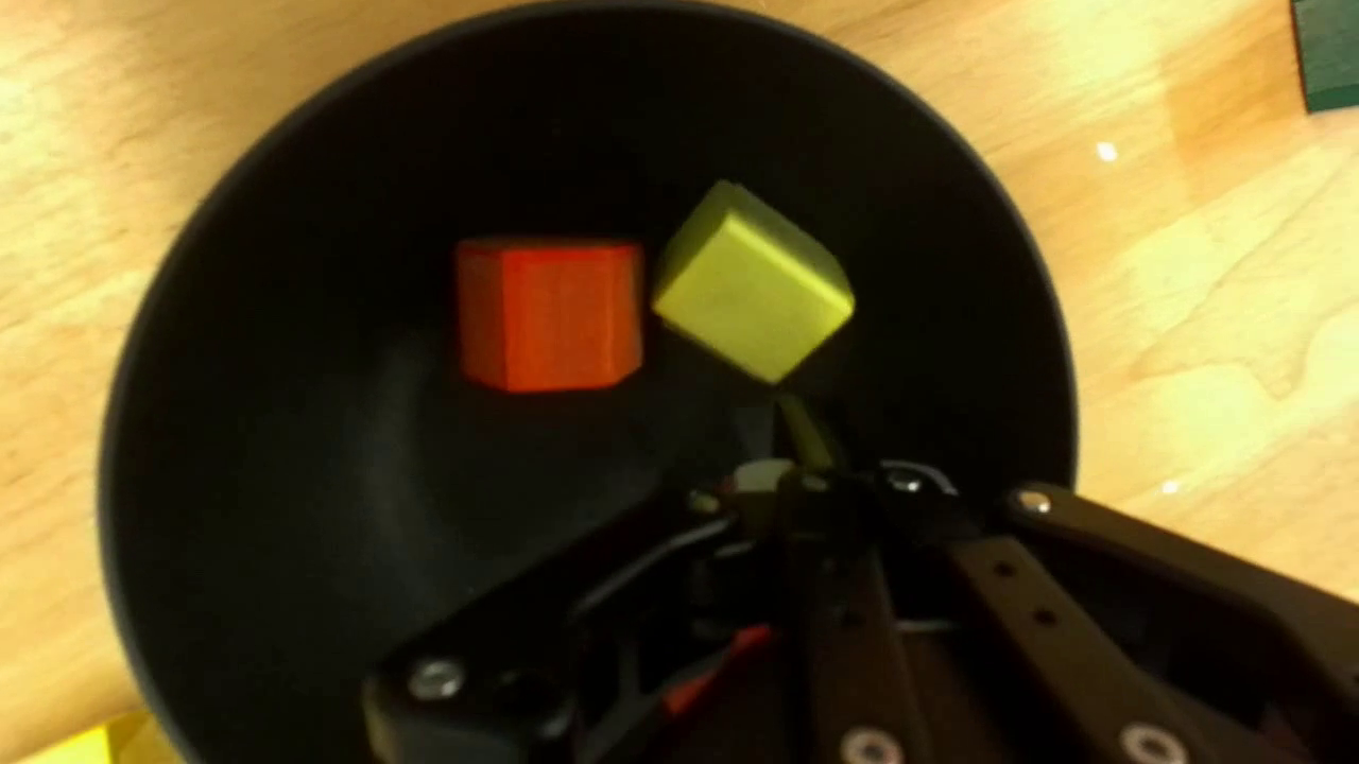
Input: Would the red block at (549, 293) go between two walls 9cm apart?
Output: yes
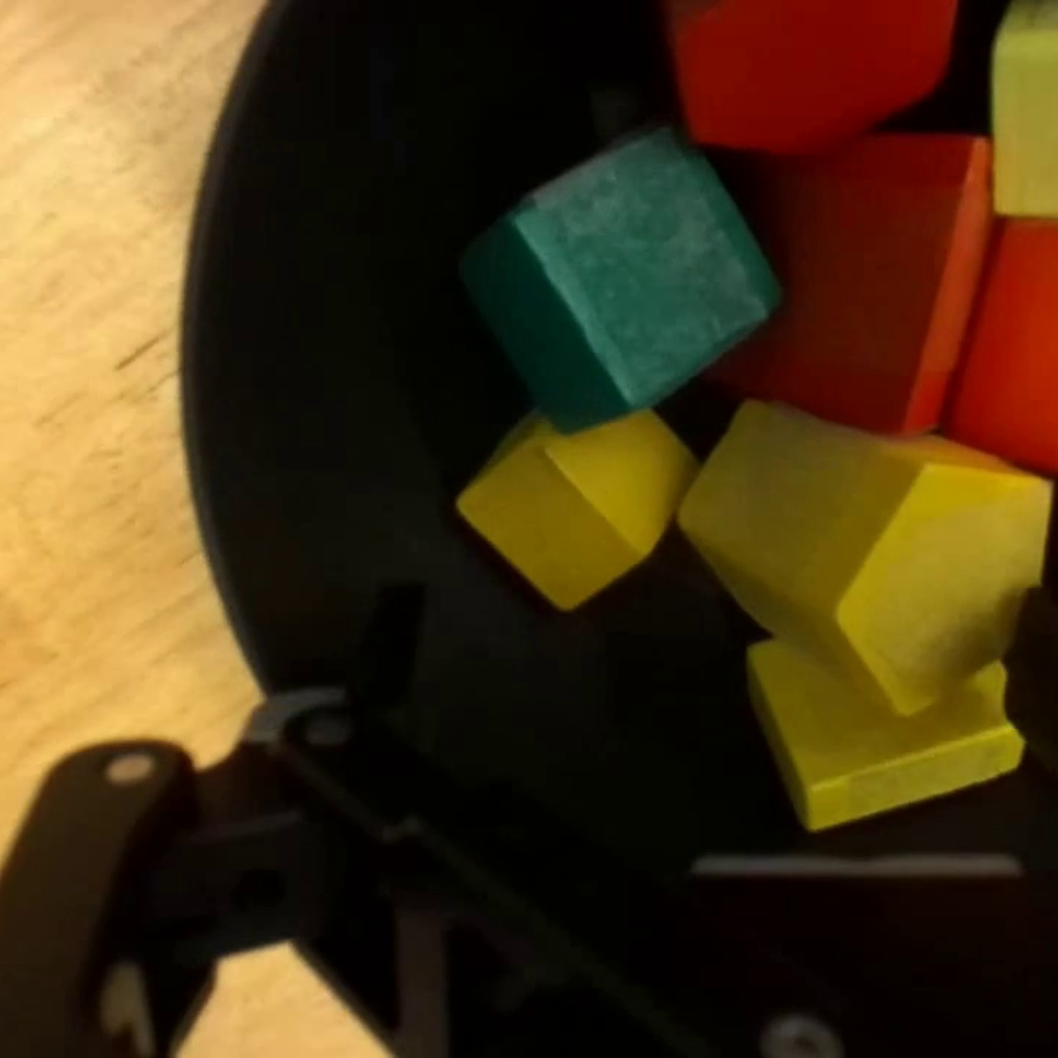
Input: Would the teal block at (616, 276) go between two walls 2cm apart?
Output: no
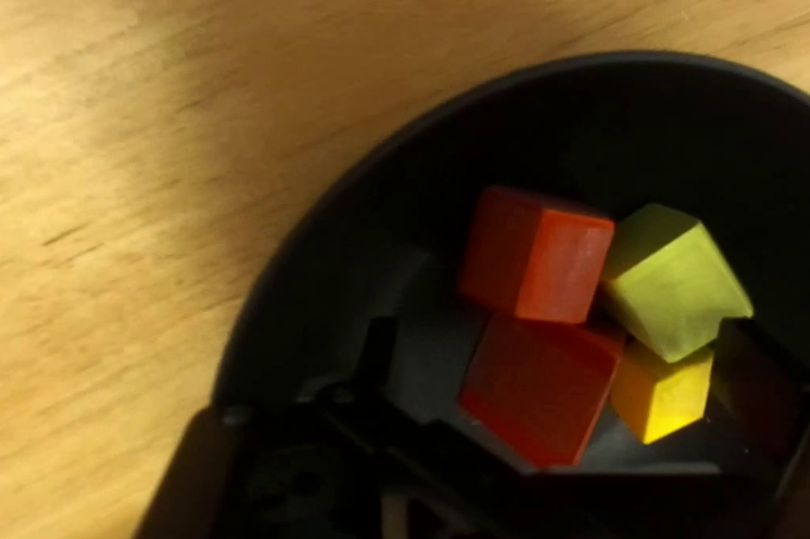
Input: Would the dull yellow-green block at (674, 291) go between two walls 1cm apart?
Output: no
